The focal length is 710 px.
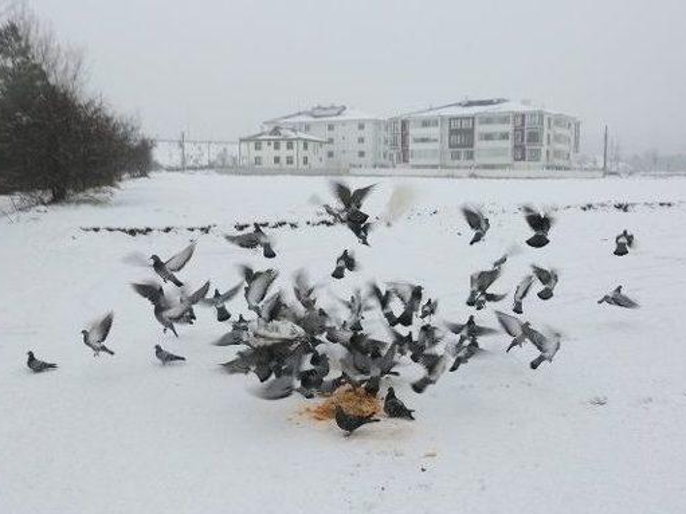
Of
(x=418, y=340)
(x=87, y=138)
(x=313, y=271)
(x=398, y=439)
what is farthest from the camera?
(x=87, y=138)

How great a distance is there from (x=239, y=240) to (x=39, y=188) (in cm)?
1487

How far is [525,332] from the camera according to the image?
431 cm

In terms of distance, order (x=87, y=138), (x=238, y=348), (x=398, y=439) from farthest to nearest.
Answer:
(x=87, y=138) > (x=238, y=348) > (x=398, y=439)

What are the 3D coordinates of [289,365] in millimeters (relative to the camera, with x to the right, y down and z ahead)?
(-305, 619, 4043)

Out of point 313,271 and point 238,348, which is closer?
point 238,348

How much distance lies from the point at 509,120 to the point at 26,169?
67.0 meters

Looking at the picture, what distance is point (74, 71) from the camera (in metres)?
37.4

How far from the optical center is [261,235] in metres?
5.07

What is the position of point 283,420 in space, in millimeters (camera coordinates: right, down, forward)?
(-331, 918, 3982)

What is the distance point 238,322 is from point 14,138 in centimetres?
1488

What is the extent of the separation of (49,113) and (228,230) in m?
7.11

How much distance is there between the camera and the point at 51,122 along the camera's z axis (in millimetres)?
17536

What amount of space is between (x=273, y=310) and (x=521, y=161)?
75139mm

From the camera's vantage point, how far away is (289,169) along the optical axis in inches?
2339

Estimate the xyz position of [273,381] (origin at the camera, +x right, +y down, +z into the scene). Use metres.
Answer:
(-0.39, 0.70, 3.96)

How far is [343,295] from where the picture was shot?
307 inches

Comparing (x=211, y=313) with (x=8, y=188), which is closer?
(x=211, y=313)

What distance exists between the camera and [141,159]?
4081 cm

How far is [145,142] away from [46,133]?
2858 cm

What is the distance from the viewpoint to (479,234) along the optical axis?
5148mm

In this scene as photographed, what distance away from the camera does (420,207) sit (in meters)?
17.8

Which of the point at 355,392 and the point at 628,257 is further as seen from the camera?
the point at 628,257
